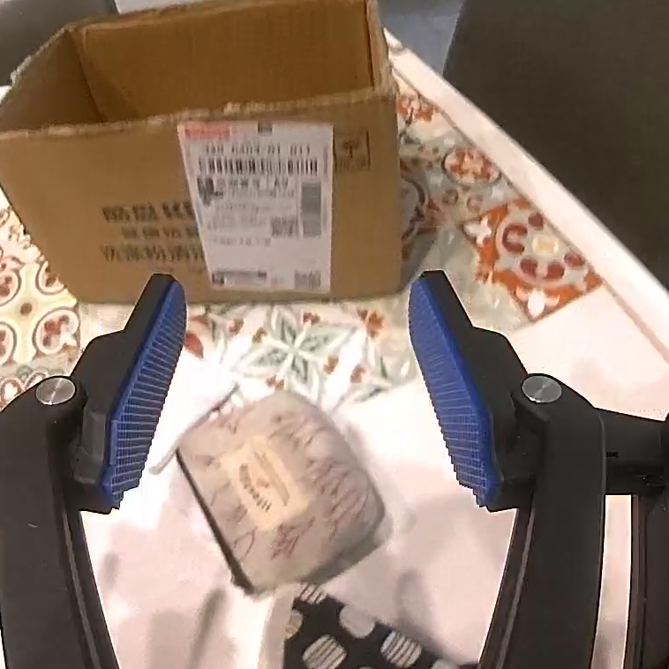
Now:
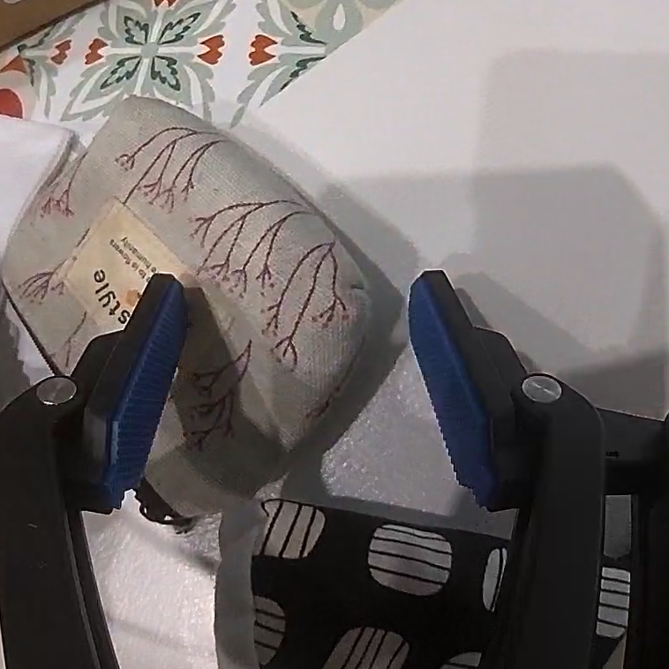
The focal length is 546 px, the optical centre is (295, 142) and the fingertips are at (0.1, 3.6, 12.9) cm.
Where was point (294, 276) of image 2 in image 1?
[347, 495]
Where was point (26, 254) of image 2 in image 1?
[199, 441]
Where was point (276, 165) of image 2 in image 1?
[352, 449]
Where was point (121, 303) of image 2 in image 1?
[253, 483]
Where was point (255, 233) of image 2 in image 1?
[334, 473]
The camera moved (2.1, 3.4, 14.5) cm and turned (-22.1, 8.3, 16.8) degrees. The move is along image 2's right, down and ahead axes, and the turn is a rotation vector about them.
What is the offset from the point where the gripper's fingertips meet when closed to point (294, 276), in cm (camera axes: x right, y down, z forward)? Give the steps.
In image 1: (347, 495)
Lens distortion: too large to triangulate
Depth ≈ 10.5 cm
Right of the camera = (x - centre x) × depth / focal length = (294 - 295) × 10.5 / 546 = 0.0 cm
Down from the camera = (y - centre y) × depth / focal length = (276 - 142) × 10.5 / 546 = 2.6 cm
From the fingertips = (right, down, depth) - fingertips = (0.0, 2.6, 10.5) - (0.1, 3.6, 12.9) = (-0.1, -1.0, -2.4) cm
Is that point where the fingertips would close? maybe
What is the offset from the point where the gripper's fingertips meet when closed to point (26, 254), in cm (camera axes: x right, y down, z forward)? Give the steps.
In image 1: (199, 441)
Lens distortion: too large to triangulate
Depth ≈ 13.9 cm
Right of the camera ≈ -7.6 cm
Down from the camera ≈ 3.2 cm
From the fingertips = (right, down, depth) - fingertips = (-7.6, 3.2, 13.9) - (0.1, 3.6, 12.9) = (-7.7, -0.4, 1.0) cm
Is that point where the fingertips would close? no
